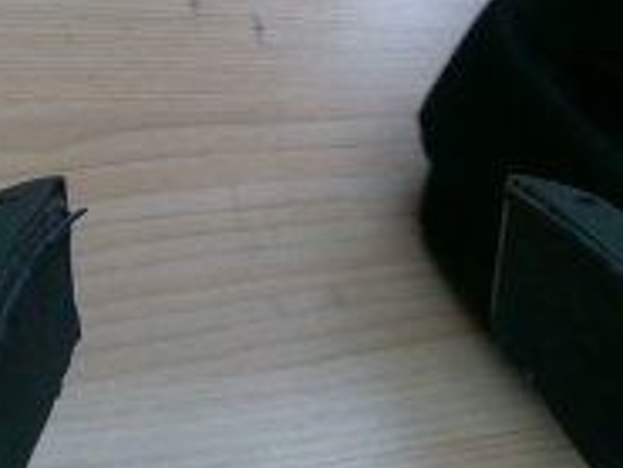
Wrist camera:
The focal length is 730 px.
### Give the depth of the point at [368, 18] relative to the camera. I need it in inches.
Looks like 10.1 in.

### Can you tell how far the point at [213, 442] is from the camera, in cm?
That's 16.1 cm.

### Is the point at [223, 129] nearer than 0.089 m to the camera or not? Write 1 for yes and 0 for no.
0

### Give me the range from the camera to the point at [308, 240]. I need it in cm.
About 19.7 cm.

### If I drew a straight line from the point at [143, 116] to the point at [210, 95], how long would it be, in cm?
2.3 cm or so.

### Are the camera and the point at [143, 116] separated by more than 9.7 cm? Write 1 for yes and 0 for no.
1

